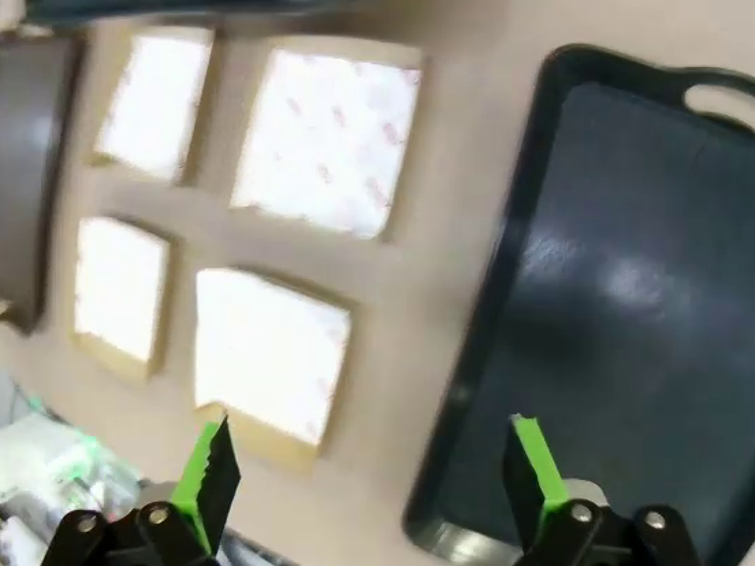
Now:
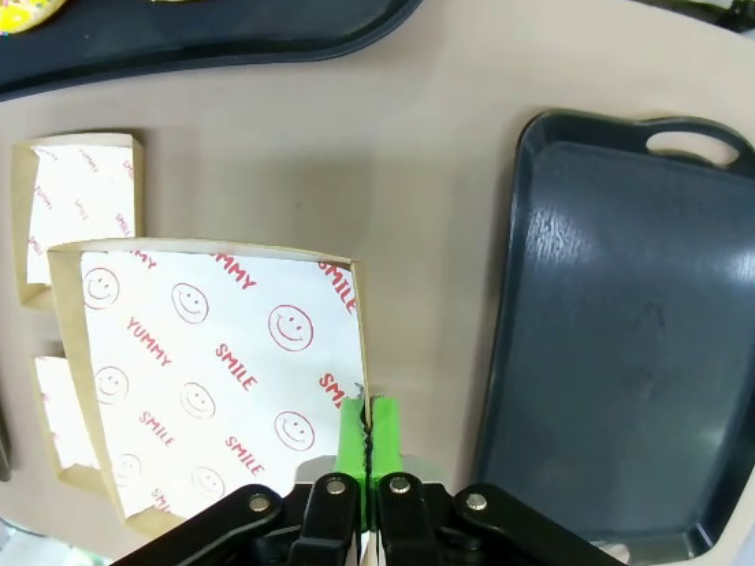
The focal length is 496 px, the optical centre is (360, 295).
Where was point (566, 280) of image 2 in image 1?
[582, 228]
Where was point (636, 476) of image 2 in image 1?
[632, 490]
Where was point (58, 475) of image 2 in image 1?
[70, 337]
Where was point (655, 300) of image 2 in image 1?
[682, 275]
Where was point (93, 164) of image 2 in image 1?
[175, 57]
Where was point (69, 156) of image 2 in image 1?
[157, 48]
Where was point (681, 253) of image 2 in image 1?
[718, 229]
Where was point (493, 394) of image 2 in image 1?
[482, 335]
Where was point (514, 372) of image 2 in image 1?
[511, 318]
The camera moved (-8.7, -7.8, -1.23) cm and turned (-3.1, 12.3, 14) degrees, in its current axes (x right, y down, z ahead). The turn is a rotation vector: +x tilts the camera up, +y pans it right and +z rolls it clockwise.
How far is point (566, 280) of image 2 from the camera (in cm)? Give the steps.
Match in image 1: (582, 228)
Lens distortion: too large to triangulate
Estimated depth ≈ 34.1 cm
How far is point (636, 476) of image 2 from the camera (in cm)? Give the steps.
Match in image 1: (632, 490)
Lens distortion: too large to triangulate
Estimated depth ≈ 38.1 cm
